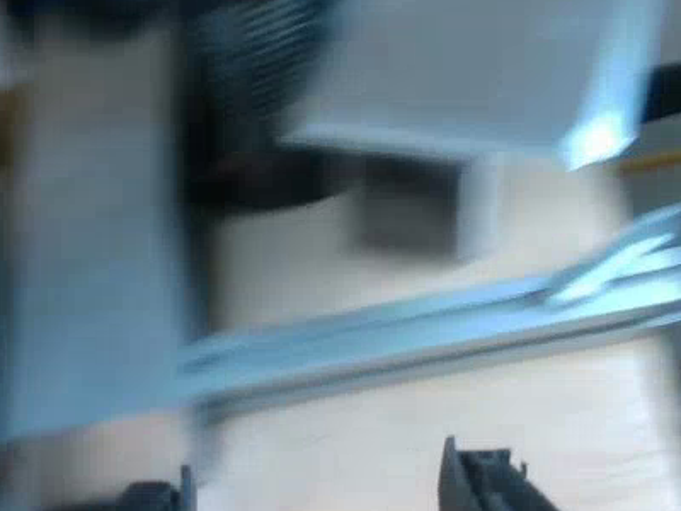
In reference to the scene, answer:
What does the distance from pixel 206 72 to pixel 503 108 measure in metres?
0.15

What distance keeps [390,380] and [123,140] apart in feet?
0.61

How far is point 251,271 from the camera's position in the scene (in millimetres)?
585

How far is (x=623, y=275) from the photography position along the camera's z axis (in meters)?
0.52

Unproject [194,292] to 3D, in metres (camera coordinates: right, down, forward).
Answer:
(-0.080, 0.020, 0.570)

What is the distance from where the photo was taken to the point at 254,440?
0.52 meters

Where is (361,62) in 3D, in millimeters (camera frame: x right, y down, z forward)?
(10, -89, 493)

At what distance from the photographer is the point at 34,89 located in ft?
1.89

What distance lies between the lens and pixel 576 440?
19.80 inches

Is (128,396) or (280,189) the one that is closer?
(128,396)

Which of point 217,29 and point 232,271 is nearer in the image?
point 217,29

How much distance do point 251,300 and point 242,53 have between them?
14.0 centimetres

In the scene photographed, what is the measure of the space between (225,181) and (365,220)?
0.261 ft

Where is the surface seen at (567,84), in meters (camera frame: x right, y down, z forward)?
(0.099, -0.074, 0.469)

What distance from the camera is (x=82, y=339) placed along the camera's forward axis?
1.543ft

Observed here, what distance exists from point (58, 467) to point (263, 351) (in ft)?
0.39

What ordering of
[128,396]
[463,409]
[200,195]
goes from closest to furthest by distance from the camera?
[128,396], [463,409], [200,195]

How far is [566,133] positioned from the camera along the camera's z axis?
17.79 inches

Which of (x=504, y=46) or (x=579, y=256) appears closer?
(x=504, y=46)

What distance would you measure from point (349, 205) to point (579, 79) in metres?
0.17

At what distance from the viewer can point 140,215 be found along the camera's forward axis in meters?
0.51

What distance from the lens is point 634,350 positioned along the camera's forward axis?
0.53 meters

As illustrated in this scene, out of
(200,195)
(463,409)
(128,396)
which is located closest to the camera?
(128,396)
